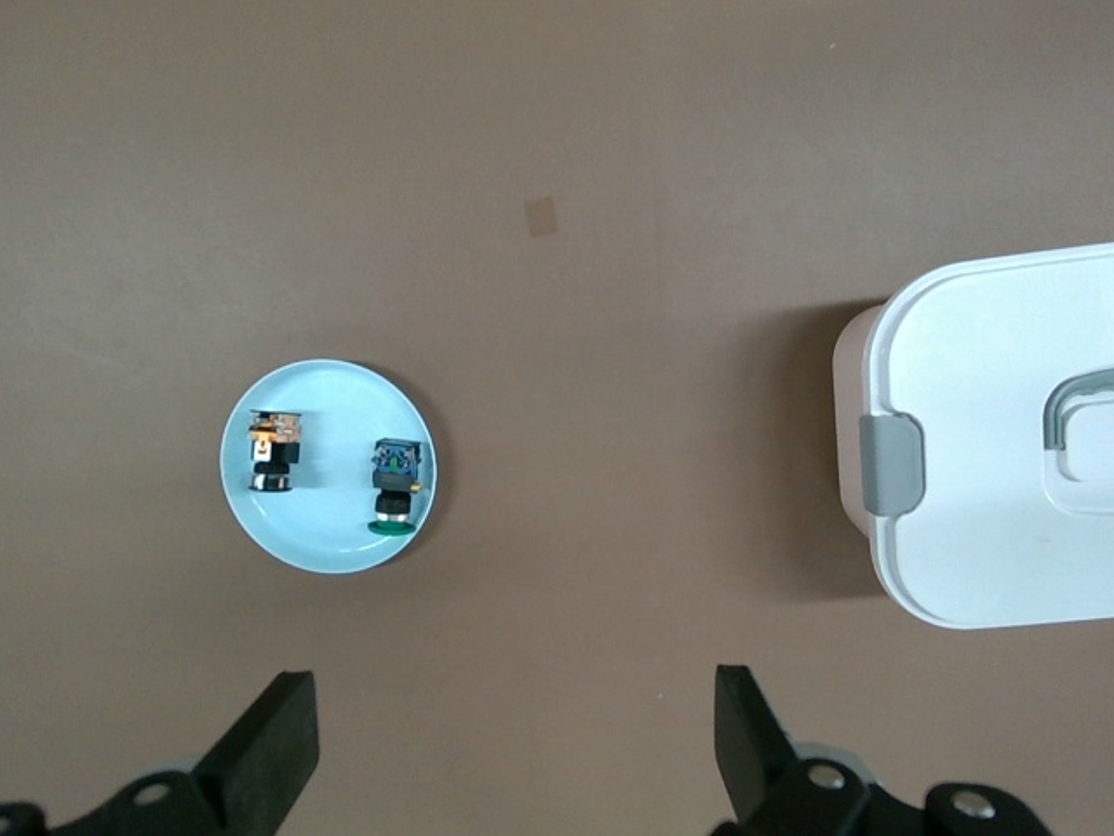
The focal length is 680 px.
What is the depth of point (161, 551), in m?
0.602
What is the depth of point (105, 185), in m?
0.558
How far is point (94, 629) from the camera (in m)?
0.615
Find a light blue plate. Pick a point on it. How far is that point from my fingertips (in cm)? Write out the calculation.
Where the fingertips would meet: at (520, 680), depth ~ 16.4 cm
Light blue plate: at (310, 526), depth ~ 59.2 cm
Ahead = object depth - fingertip depth = 59.2 - 16.4 = 42.8 cm
Right of the fingertips ~ -21.1 cm
Down from the fingertips ~ 2.7 cm
Distance = sqrt(ahead**2 + right**2 + down**2) = sqrt(42.8**2 + (-21.1)**2 + 2.7**2) = 47.8 cm
